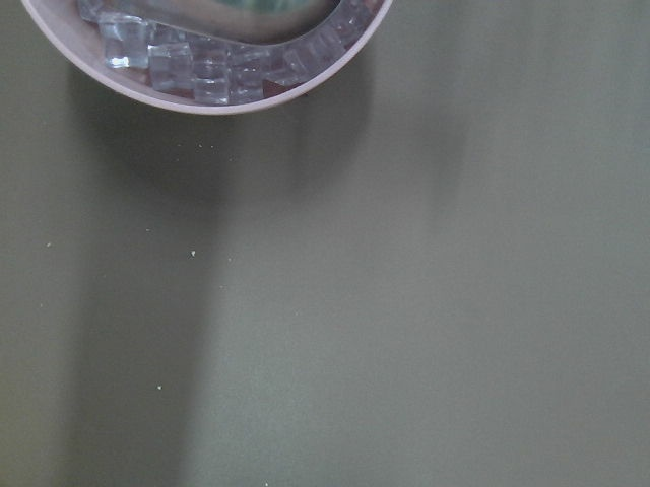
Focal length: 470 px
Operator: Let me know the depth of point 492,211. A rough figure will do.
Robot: about 34 centimetres
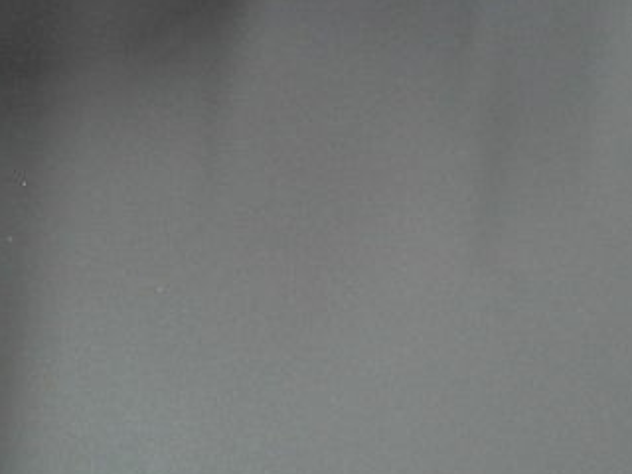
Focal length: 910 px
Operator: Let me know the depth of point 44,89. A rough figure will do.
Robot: about 32 centimetres
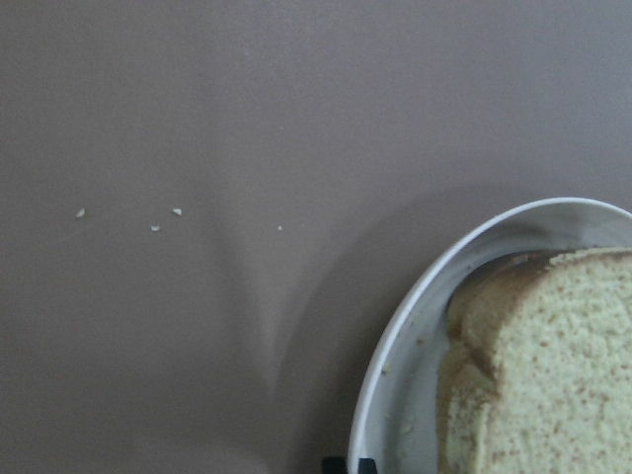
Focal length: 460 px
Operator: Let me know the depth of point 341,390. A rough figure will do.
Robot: about 17 centimetres
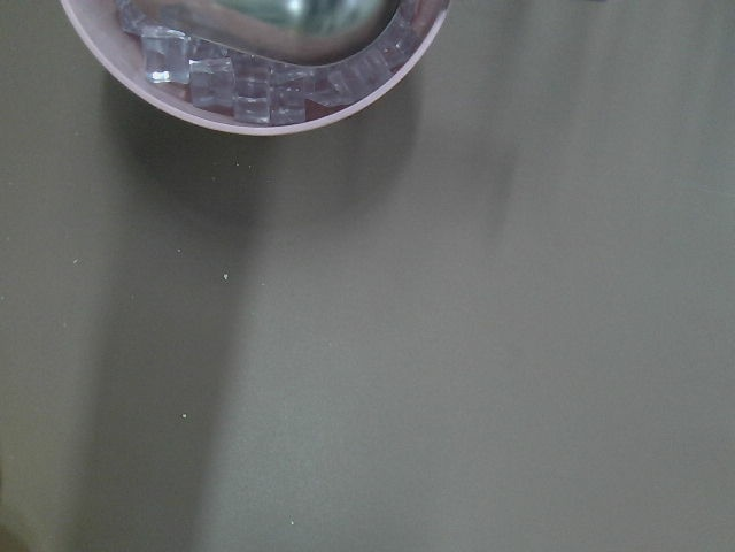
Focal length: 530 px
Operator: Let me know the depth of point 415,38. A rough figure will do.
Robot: about 27 centimetres
